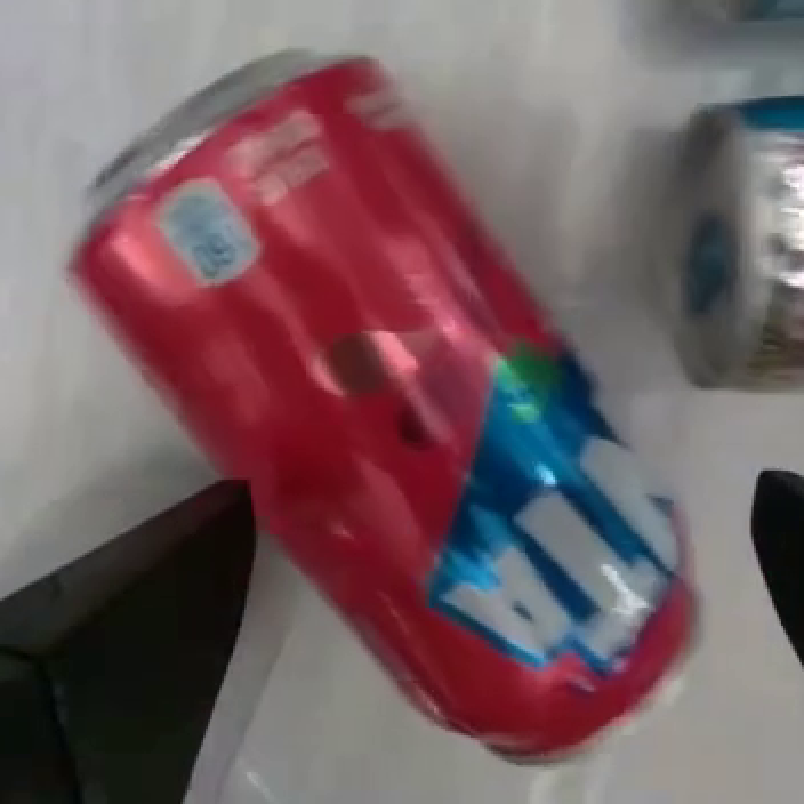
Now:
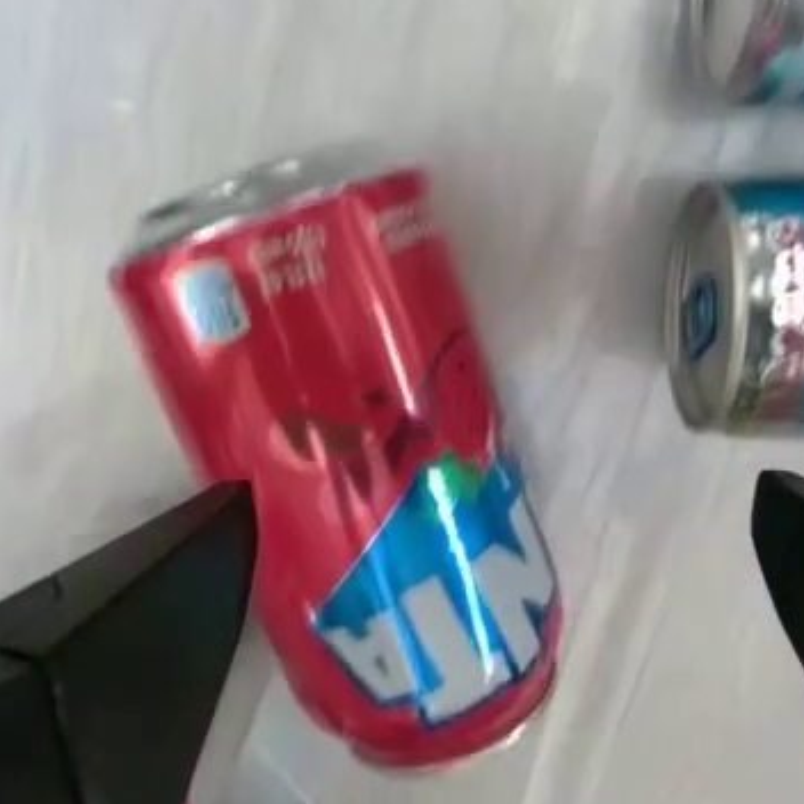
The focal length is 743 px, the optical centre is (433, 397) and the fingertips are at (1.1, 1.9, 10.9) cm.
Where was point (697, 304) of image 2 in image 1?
[700, 249]
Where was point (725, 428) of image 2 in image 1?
[740, 384]
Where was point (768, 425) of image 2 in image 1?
[791, 378]
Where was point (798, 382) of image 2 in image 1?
out of view
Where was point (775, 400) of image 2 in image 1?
[803, 345]
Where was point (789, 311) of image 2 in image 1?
out of view
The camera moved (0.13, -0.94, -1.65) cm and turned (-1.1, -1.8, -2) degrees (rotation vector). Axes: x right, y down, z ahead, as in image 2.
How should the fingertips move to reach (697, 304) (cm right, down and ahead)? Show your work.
Match in image 1: (700, 249)
Lens distortion: small
Corrected for the turn = (700, 249) rotated by (1.1, 1.8, 2) degrees = (733, 242)
Disparity in y = 242 - 304 = -62 px
Pixels from centre = 242 - 397 = -155 px
Depth = (focal length * move down - pixels from centre * move ahead) / disparity = (743 * (-0.94) - (-155) * (-1.65)) / (-62) = (-698.42 - 255.75) / (-62) = -954.17 / (-62) = 15.4 cm
Right of the camera = (x - centre x) * depth / focal length = (697 - 433) * 15.4 / 743 = 5.5 cm
Down from the camera = (y - centre y) * depth / focal length = (304 - 397) * 15.4 / 743 = -1.9 cm
Offset = (right, down, depth) - fingertips = (5.5, -1.9, 15.4) - (1.1, 1.9, 10.9) = (4.4, -3.8, 4.5) cm
If I closed now, would that point be between the fingertips? no
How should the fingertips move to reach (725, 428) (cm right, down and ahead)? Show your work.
Match in image 1: (740, 384)
Lens distortion: small
Corrected for the turn = (740, 384) rotated by (1.1, 1.8, 2) degrees = (768, 381)
Disparity in y = 381 - 428 = -47 px
Pixels from centre = 381 - 397 = -16 px
Depth = (focal length * move down - pixels from centre * move ahead) / disparity = (743 * (-0.94) - (-16) * (-1.65)) / (-47) = (-698.42 - 26.4) / (-47) = -724.82 / (-47) = 15.4 cm
Right of the camera = (x - centre x) * depth / focal length = (725 - 433) * 15.4 / 743 = 6.1 cm
Down from the camera = (y - centre y) * depth / focal length = (428 - 397) * 15.4 / 743 = 0.6 cm
Offset = (right, down, depth) - fingertips = (6.1, 0.6, 15.4) - (1.1, 1.9, 10.9) = (5.0, -1.3, 4.5) cm
If I closed now, would that point be between the fingertips? no
